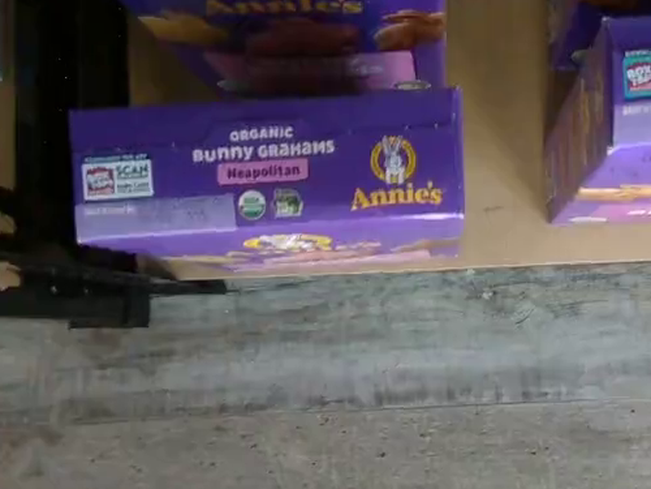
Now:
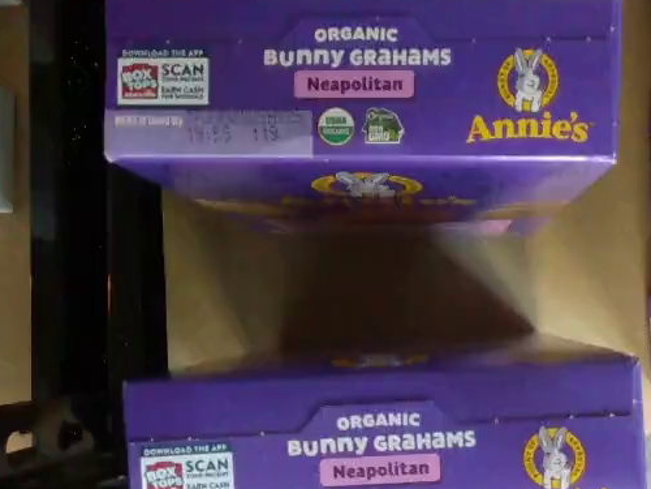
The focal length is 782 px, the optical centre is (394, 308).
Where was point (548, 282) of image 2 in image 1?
hidden
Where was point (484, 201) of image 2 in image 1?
[368, 10]
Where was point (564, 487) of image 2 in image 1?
[398, 182]
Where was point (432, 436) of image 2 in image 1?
[300, 146]
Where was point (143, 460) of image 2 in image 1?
[82, 168]
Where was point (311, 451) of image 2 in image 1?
[209, 159]
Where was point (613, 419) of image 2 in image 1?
[435, 130]
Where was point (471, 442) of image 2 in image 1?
[329, 150]
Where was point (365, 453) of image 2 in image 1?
[249, 159]
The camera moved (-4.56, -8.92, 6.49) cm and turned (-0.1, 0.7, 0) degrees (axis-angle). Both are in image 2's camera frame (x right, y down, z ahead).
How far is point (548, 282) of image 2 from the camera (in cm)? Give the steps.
In image 1: hidden, so can't triangulate
Depth by eye ~ 40.4 cm
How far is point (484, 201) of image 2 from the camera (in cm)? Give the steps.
In image 1: (368, 10)
Lens distortion: small
Without the rotation = (368, 10) rotated by (0.1, -0.7, 0) degrees = (358, 8)
Shift in y = 8 - 201 = -193 px
Pixels from centre = 8 - 308 = -300 px
Depth = (focal length * move down - pixels from centre * move ahead) / shift = (782 * (-8.92) - (-300) * 6.49) / (-193) = (-6975.44 - (-1947)) / (-193) = -5028.44 / (-193) = 26.1 cm
